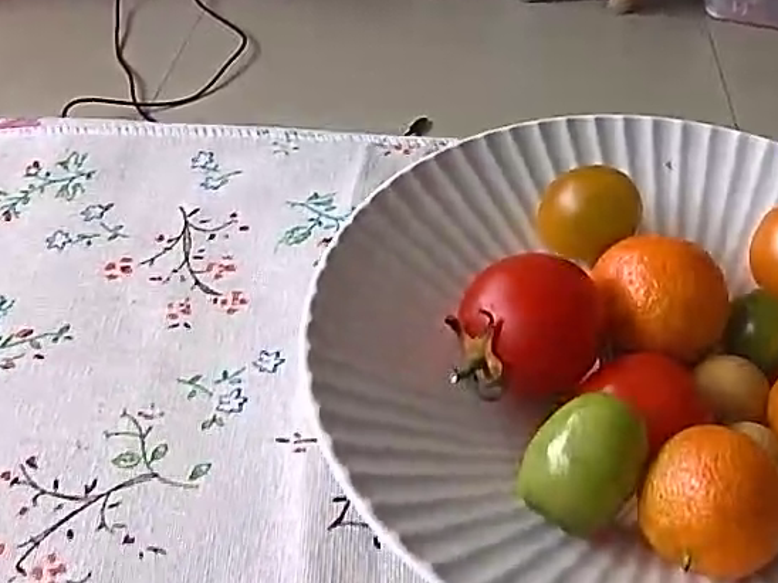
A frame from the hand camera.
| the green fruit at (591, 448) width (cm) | 2.6 |
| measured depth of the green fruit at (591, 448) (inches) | 9.2 |
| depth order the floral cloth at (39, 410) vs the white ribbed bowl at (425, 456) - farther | floral cloth |
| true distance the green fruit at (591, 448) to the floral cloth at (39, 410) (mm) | 161 |
